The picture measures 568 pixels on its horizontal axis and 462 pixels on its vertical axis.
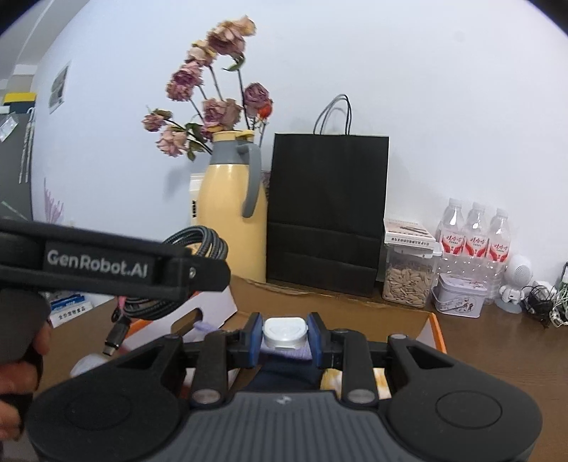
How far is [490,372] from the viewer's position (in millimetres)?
272

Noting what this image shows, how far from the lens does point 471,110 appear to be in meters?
0.430

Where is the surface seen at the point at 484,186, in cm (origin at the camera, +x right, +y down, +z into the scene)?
(46.4, -16.2, 46.8)

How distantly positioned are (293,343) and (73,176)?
5.384ft

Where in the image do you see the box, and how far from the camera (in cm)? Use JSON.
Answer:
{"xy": [431, 323], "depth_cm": 29.7}

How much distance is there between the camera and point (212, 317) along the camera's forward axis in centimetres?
37.9

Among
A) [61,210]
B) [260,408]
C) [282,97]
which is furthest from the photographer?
[61,210]

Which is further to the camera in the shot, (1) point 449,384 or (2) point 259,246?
(2) point 259,246

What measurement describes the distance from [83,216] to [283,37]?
1302 millimetres

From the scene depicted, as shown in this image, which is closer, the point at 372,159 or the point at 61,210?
the point at 372,159

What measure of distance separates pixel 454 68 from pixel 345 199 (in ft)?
1.477

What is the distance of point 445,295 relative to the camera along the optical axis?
44.8cm

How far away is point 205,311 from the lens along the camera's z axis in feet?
1.211

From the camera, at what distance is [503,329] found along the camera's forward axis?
0.375 metres

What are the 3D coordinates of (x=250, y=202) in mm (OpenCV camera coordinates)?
(-57, -89, 429)

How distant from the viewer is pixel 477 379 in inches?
2.06

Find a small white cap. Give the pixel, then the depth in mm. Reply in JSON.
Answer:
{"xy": [285, 331], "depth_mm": 121}

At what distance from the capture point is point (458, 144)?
0.470m

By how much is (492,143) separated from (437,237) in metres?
0.278

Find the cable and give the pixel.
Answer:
[201, 239]
